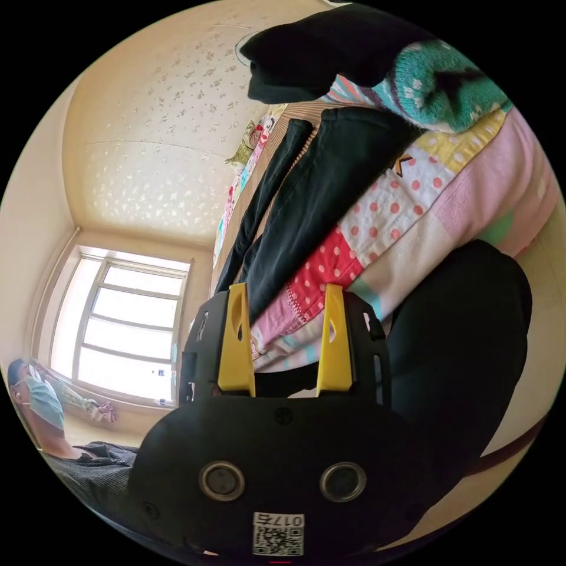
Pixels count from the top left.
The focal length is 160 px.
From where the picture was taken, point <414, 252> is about 0.10 m away.
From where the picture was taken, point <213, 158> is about 1.12 m away.
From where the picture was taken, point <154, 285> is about 1.70 m away.
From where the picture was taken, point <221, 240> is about 1.29 m away.
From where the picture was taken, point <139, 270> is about 1.65 m away.
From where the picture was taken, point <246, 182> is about 0.78 m away.
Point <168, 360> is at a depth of 1.38 m.
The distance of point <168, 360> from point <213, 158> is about 2.00 m.
